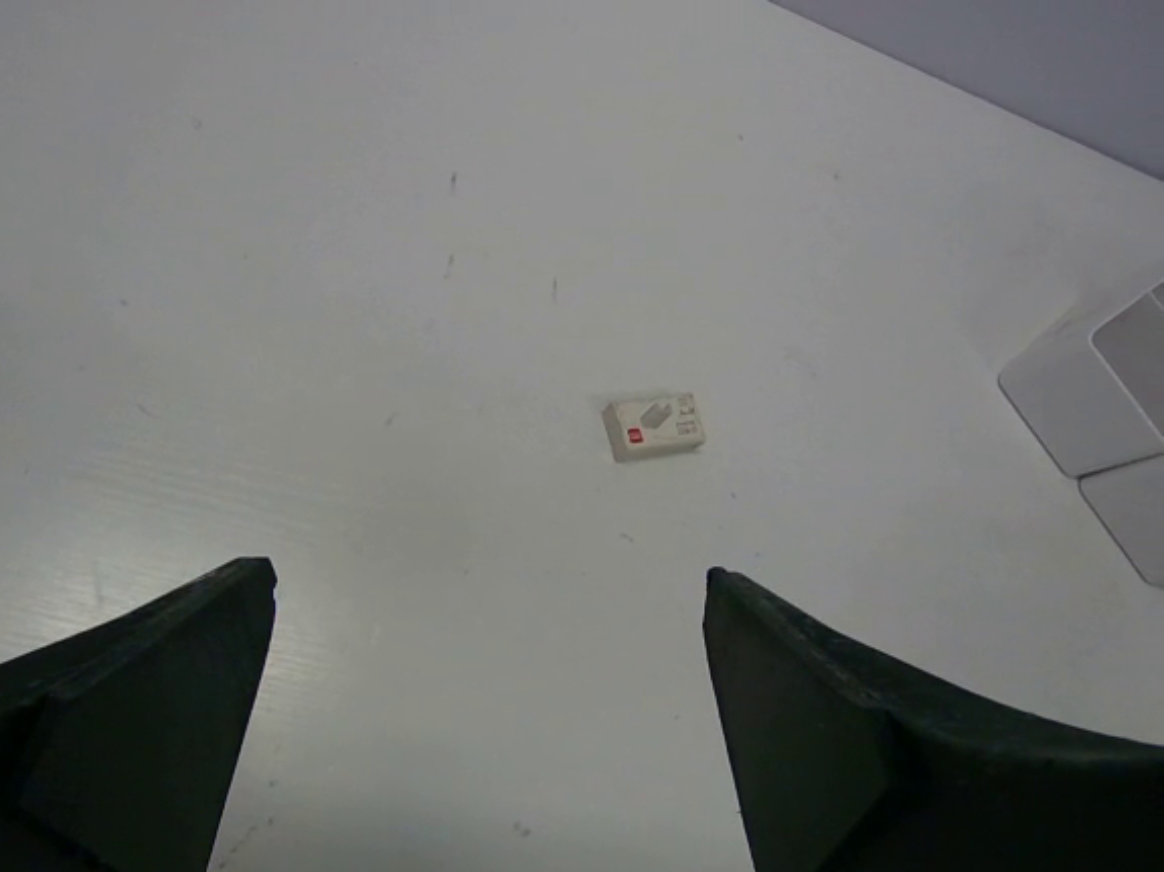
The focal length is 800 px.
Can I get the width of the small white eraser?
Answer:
0.034 m
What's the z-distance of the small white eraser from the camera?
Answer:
0.444 m
